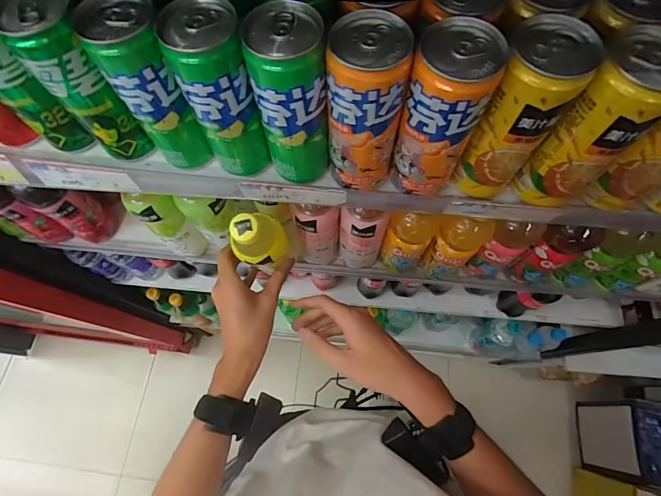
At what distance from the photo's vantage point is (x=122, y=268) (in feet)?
2.562

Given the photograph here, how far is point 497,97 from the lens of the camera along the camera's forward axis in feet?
0.827

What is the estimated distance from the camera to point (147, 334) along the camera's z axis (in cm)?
127.9

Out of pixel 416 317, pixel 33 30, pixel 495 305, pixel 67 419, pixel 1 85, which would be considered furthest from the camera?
pixel 67 419

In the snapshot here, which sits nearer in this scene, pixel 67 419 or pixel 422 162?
pixel 422 162

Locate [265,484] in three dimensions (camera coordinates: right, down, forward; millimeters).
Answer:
(-78, 281, 447)

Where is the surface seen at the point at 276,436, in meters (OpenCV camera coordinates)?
(-0.074, 0.260, 0.516)

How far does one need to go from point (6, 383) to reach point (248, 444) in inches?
66.56

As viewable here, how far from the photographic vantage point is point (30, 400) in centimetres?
158.3

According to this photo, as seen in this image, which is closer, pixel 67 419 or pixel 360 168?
pixel 360 168

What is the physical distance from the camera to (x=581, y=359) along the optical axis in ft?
4.982

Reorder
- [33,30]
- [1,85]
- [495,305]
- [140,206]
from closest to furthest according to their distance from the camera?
[33,30] < [1,85] < [140,206] < [495,305]

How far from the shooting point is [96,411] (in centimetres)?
145.5

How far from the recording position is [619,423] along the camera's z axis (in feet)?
3.842

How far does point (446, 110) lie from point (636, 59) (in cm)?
11.6

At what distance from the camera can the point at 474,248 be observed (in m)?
0.464

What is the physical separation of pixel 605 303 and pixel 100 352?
191.7cm

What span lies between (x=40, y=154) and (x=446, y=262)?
1.573 feet

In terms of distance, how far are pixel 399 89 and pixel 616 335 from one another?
1021mm

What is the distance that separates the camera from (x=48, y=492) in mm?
1616

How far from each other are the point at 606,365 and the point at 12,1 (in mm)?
1859

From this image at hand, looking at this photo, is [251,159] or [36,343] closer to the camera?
[251,159]

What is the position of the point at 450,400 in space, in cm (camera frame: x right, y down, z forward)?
(12.2, 15.5, 38.1)
